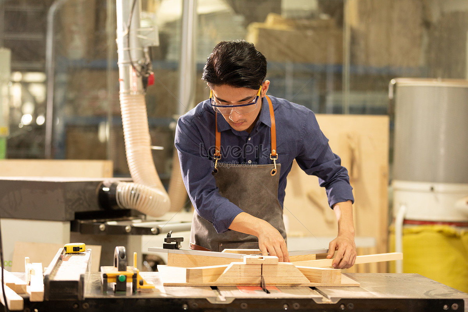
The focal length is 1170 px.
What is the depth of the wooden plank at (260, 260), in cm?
280.9
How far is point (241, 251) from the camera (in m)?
2.98
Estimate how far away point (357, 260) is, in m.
3.05
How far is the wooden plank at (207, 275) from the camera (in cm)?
280.9
